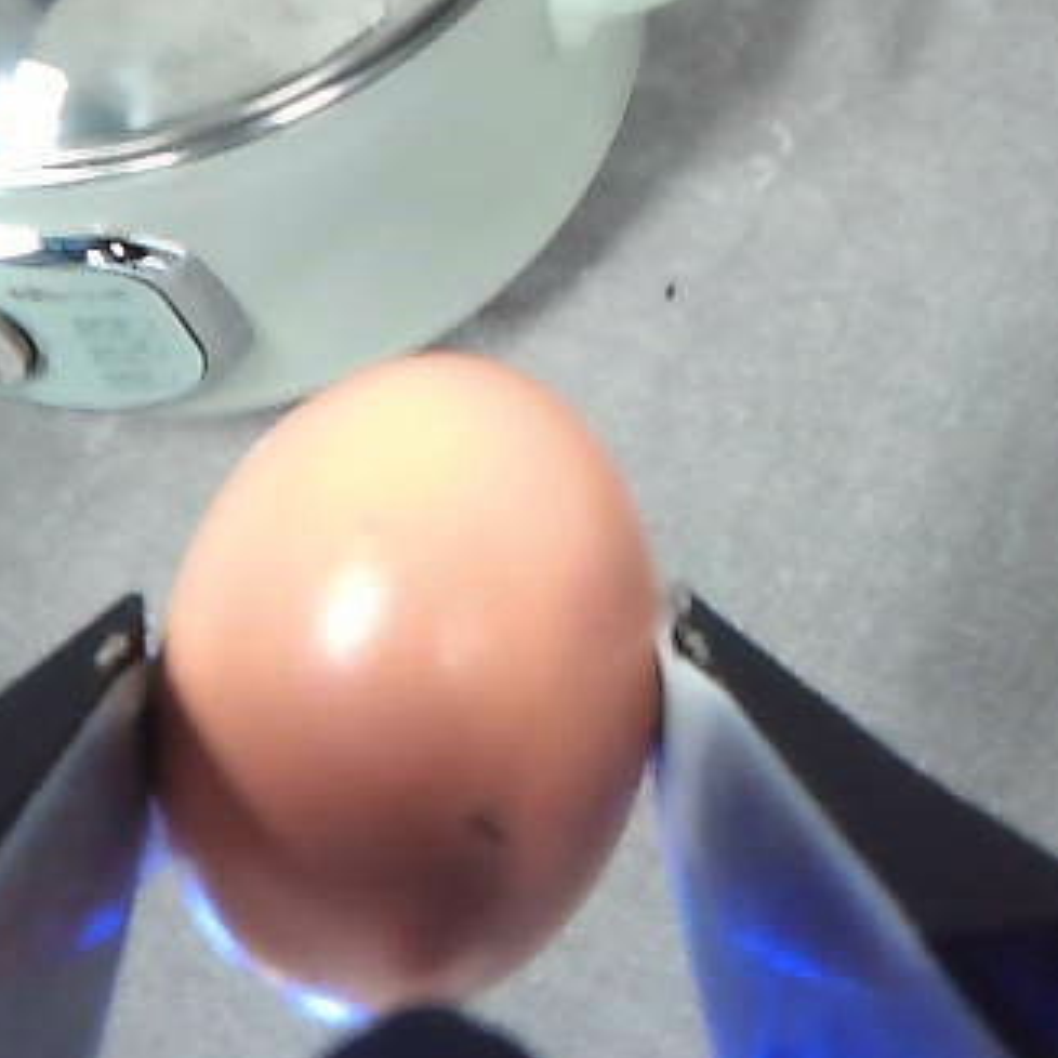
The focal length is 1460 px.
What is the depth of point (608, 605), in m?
0.112
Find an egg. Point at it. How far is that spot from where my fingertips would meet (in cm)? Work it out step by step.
Where the fingertips would meet: pixel (404, 631), depth ≈ 13.4 cm
Egg: pixel (413, 679), depth ≈ 10.4 cm
Ahead = object depth - fingertip depth = 10.4 - 13.4 = -3.0 cm
Right of the fingertips ≈ 0.1 cm
Down from the fingertips ≈ -0.2 cm
Distance = √(ahead² + right² + down²) = √((-3.0)² + 0.1² + (-0.2)²) = 3.0 cm
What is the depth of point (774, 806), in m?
0.098
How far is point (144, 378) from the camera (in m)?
0.342
